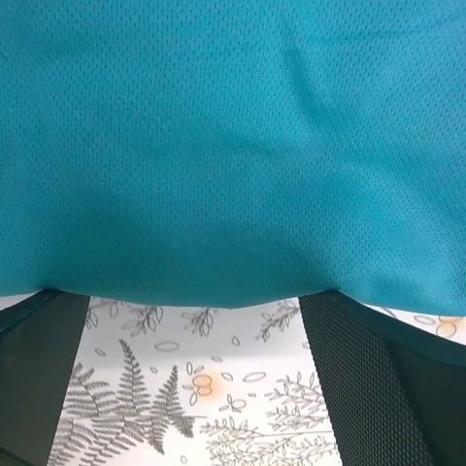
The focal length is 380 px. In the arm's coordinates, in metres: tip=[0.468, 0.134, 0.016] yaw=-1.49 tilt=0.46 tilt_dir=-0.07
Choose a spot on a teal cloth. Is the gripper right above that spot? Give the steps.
Teal cloth: at (209, 152)
Spot straight below the gripper: (190, 282)
Gap right in the image ≈ 0.005 m
Gap up in the image ≈ 0.053 m
Image right, in the arm's axes = (cos(yaw), sin(yaw)) = (cos(-1.49), sin(-1.49)) = (0.081, -0.997)
Image up, in the arm's axes = (-sin(yaw), cos(yaw)) = (0.997, 0.081)
Move = gap right × image right + gap up × image up = 0.005 × (0.081, -0.997) + 0.053 × (0.997, 0.081) = (0.053, -0.001) m
Target = tip + move = (0.468, 0.134) + (0.053, -0.001) = (0.521, 0.133) m
Length of the move = √(0.053² + (-0.001)²) = 0.053 m
Lined up (within 0.02 m)? 0.053 ≥ 0.02, so no
